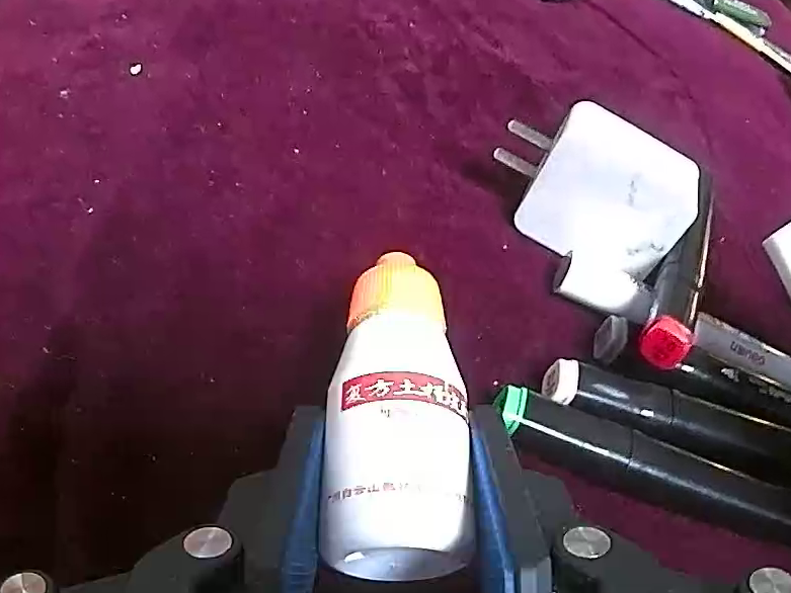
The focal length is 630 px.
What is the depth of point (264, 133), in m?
0.20
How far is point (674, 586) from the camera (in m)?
0.07
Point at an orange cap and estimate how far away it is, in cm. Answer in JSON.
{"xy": [395, 293], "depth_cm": 13.0}
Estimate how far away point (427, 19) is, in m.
0.28
